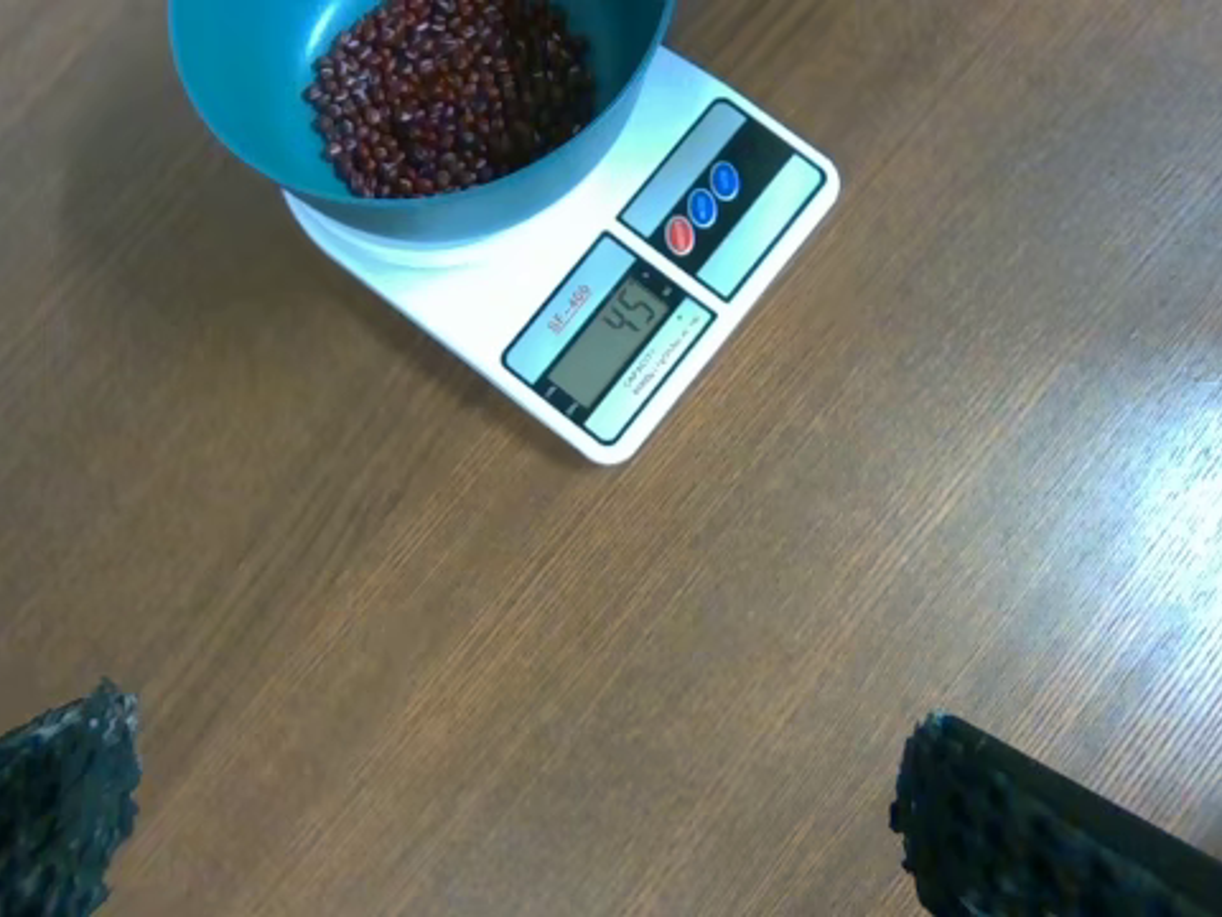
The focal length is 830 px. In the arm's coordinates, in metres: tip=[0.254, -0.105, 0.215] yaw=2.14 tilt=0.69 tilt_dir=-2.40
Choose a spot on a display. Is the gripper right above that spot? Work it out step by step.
Display: at (635, 309)
Spot straight below the gripper: (614, 681)
Offset right in the picture: about 0.012 m
Offset up in the picture: about 0.141 m
Picture right, in the arm's axes = (cos(yaw), sin(yaw)) = (cos(2.14), sin(2.14)) = (-0.539, 0.842)
Picture up, in the arm's axes = (-sin(yaw), cos(yaw)) = (-0.842, -0.539)
Move = offset right * picture right + offset up * picture up = 0.012 * (-0.539, 0.842) + 0.141 * (-0.842, -0.539) = (-0.125, -0.066) m
New position = tip + move = (0.254, -0.105) + (-0.125, -0.066) = (0.129, -0.171) m
Length of the move = sqrt((-0.125)^2 + (-0.066)^2) = 0.141 m
Lined up (within 0.02 m)? 0.141 >= 0.02, so no
